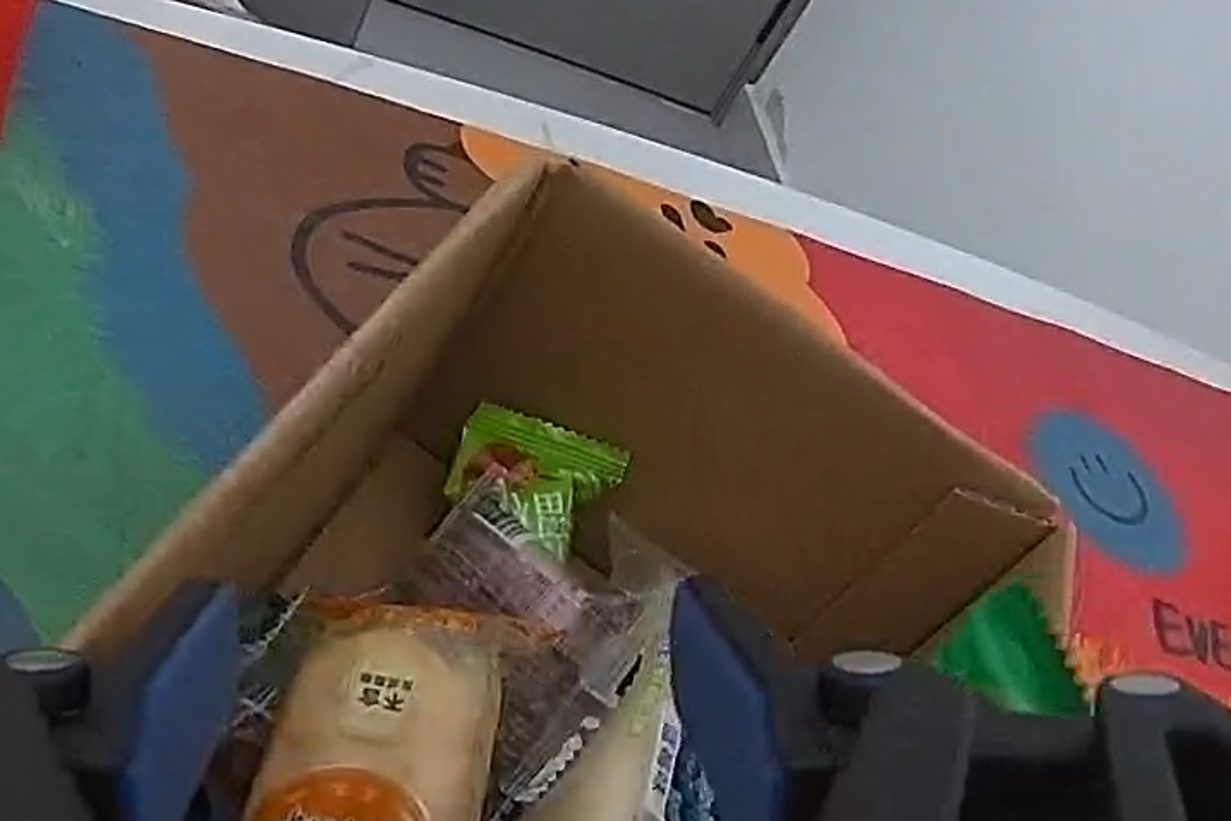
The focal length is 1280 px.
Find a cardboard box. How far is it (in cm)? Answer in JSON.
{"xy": [790, 471], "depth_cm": 29.8}
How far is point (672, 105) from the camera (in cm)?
216.6
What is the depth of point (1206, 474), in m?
0.537
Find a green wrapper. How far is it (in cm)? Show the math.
Location: (551, 471)
Edges: (462, 435), (584, 501)
Apparent size = √((584 − 462)² + (501 − 435)²) = 139 px
Physical size ≈ 3.3 cm
Distance = focal length × physical size ÷ apparent size = 1280 × 3.3 ÷ 139 = 30.4 cm
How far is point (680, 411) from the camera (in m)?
0.301
